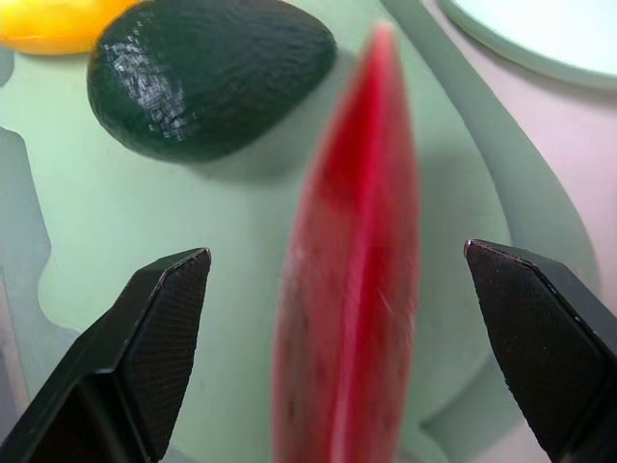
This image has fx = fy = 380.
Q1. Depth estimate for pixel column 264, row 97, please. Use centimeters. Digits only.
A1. 13.2

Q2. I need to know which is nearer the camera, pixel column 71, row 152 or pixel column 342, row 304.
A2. pixel column 342, row 304

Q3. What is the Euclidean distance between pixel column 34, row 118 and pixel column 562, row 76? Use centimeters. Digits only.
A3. 24.9

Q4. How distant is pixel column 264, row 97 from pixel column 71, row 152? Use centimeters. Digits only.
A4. 10.9

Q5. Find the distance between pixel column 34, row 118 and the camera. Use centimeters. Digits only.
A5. 18.9

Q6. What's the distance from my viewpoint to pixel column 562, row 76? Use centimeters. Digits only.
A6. 16.1

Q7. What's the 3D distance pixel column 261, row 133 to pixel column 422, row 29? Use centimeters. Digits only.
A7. 10.2

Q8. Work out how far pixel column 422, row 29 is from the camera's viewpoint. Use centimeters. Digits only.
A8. 17.9

